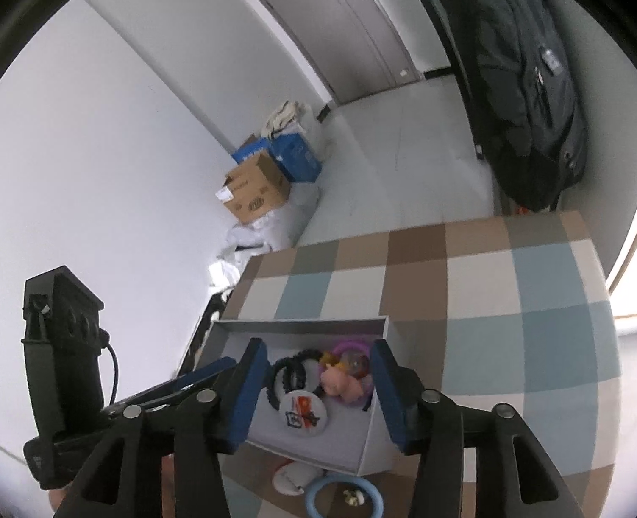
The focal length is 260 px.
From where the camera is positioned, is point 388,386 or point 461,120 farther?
point 461,120

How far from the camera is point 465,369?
155mm

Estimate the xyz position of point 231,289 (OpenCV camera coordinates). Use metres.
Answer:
(-0.374, 0.126, 1.081)

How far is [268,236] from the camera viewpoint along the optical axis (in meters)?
1.07

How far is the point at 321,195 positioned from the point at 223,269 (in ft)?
1.92

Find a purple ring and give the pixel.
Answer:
(350, 351)

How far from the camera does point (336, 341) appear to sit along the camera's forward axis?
0.659 ft

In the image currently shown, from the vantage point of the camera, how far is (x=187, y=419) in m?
0.06

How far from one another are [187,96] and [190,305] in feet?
3.50

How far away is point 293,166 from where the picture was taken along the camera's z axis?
1.26 meters

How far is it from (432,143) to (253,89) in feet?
3.87

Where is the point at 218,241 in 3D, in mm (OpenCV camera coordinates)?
(-472, -89, 1176)

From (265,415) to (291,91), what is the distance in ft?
7.11

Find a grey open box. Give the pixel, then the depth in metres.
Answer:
(369,449), 0.109 metres

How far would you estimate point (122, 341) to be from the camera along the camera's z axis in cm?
76.0

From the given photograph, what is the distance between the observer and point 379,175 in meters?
1.13

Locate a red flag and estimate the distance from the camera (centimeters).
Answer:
[303, 409], 18.6 centimeters

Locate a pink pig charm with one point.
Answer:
(343,383)

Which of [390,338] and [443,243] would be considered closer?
[390,338]

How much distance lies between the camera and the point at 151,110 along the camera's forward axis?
0.87 m

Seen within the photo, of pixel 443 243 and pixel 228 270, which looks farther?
pixel 228 270

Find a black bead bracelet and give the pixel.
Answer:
(288,375)
